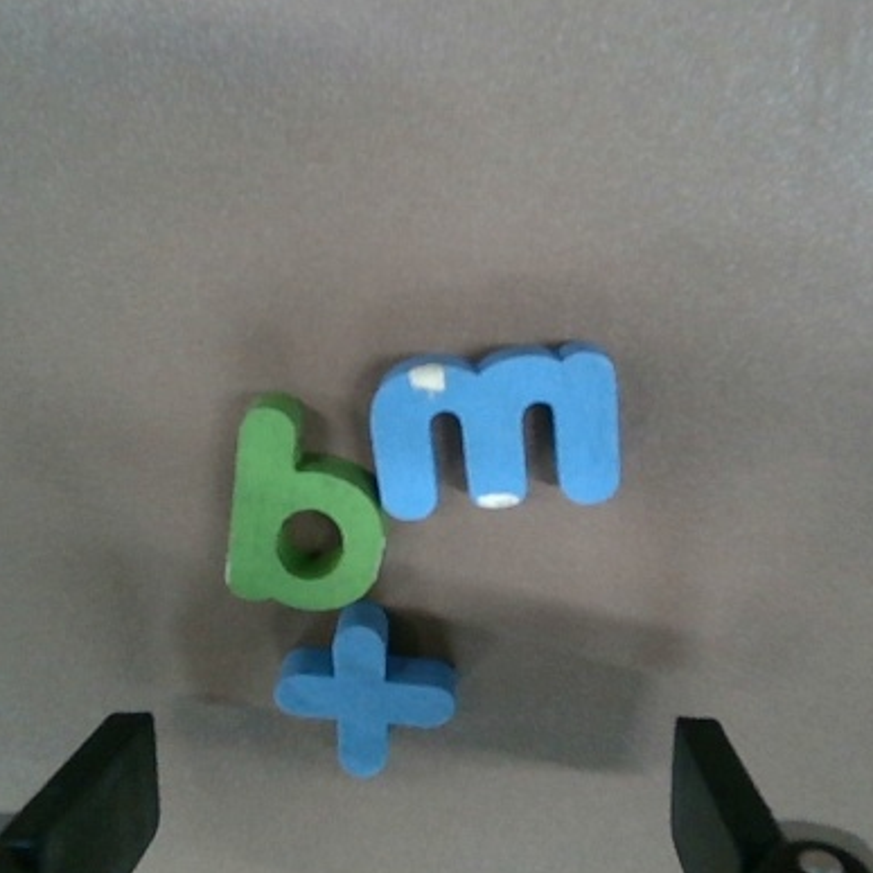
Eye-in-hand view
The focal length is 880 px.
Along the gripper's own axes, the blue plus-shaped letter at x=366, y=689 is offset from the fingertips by 0.007 m left, 0.022 m up and 0.019 m back.
